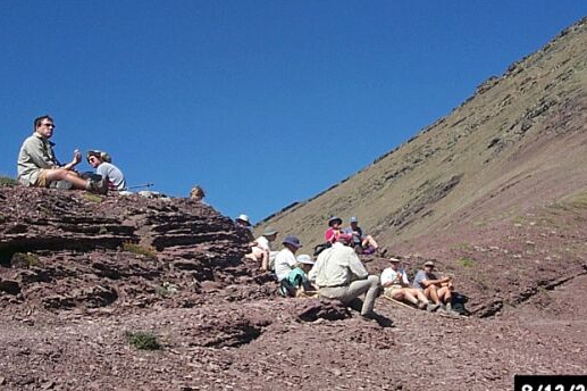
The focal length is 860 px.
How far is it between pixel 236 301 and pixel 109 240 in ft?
7.16

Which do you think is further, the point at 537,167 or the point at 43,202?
the point at 537,167

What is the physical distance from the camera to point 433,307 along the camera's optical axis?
1529 centimetres

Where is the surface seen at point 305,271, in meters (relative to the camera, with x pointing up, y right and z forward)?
(-1.32, 0.22, 15.08)

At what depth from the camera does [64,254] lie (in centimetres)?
1231

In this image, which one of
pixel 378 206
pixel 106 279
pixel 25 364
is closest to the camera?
pixel 25 364

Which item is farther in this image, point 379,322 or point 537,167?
point 537,167

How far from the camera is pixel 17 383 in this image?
8.15 m

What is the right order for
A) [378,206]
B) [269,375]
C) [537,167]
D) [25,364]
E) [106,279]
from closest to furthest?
[25,364] < [269,375] < [106,279] < [537,167] < [378,206]

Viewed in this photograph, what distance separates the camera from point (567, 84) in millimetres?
60941

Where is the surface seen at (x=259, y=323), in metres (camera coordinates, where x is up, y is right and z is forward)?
(-1.73, -0.46, 11.65)

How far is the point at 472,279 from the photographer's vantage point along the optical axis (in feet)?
61.1

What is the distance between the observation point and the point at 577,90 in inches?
2241

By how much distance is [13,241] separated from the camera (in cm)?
1185

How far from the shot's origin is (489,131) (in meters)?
67.4

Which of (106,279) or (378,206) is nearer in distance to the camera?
(106,279)

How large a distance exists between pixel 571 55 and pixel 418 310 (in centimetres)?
6607

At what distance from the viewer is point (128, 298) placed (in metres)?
12.0

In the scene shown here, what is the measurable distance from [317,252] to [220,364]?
23.8 ft

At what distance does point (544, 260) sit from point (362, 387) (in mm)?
11457

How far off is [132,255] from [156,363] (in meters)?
3.77

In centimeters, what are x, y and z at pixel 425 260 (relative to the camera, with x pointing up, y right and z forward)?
(-143, 289, 1890)

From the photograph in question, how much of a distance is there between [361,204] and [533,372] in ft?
203
